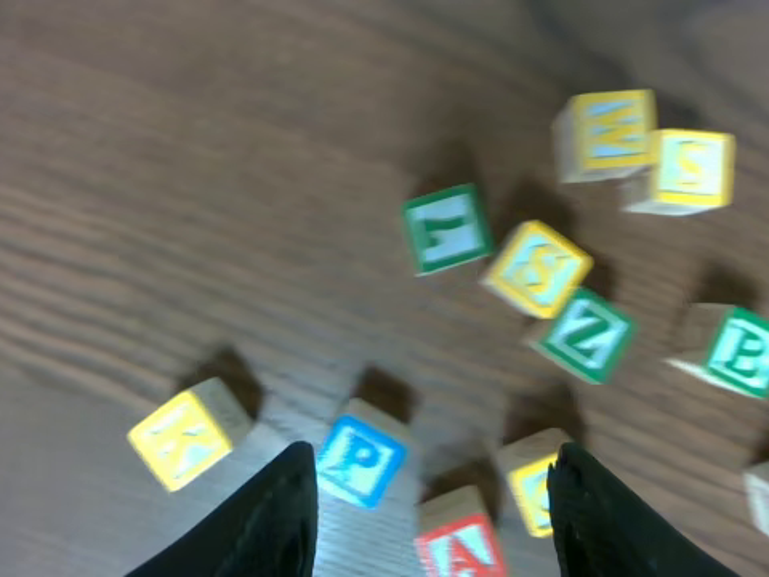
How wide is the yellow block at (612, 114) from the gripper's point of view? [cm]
3.3
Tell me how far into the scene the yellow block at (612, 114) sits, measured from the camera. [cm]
20.9
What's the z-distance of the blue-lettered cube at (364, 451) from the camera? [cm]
20.7
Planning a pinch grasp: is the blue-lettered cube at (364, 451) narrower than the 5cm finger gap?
yes
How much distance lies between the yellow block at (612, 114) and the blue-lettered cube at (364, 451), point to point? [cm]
16.7
